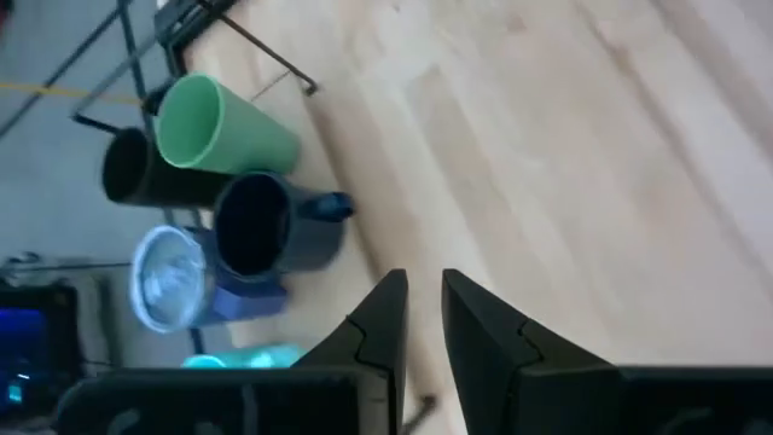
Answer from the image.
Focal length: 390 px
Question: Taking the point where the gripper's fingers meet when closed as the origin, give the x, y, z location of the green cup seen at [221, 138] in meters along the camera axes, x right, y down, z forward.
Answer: (-0.152, -0.090, 0.221)

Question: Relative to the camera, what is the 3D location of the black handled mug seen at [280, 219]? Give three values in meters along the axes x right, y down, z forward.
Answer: (-0.106, -0.002, 0.382)

